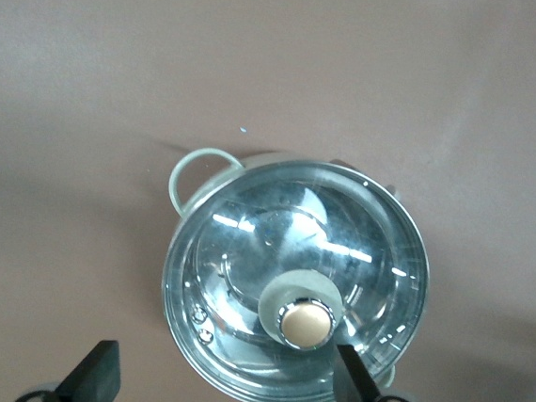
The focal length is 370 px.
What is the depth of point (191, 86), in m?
0.419
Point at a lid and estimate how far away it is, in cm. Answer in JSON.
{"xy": [300, 259], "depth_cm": 41.8}
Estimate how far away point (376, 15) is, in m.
0.415
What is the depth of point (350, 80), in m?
0.427
